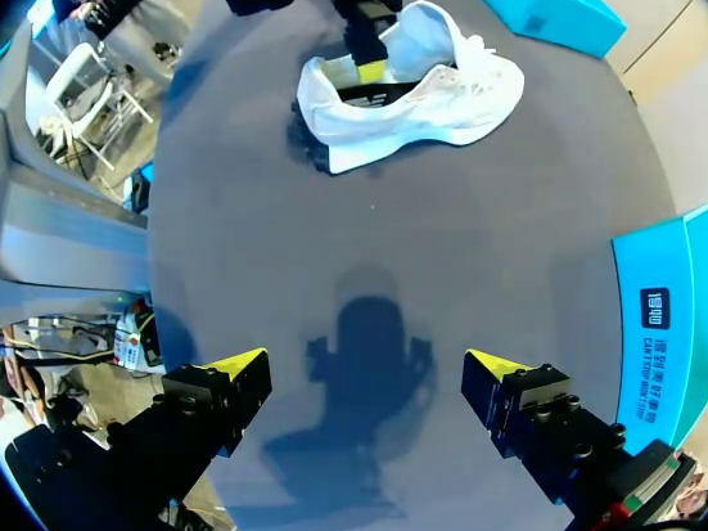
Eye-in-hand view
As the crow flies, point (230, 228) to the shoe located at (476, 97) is 0.308m.
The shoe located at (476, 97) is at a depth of 0.220m.
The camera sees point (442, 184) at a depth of 0.279m.
